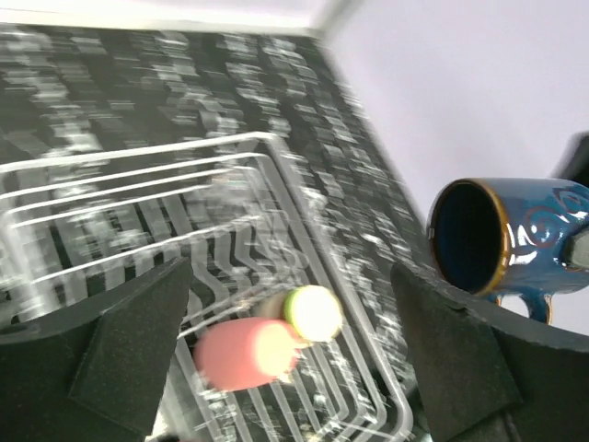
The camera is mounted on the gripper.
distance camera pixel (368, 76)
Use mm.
Maybe 835 mm.
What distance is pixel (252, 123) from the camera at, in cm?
61.8 cm or so.
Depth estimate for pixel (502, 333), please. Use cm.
7.5 cm, roughly.
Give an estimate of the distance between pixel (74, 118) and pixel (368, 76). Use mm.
approx 628 mm
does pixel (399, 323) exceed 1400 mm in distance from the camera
No
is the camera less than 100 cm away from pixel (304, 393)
Yes
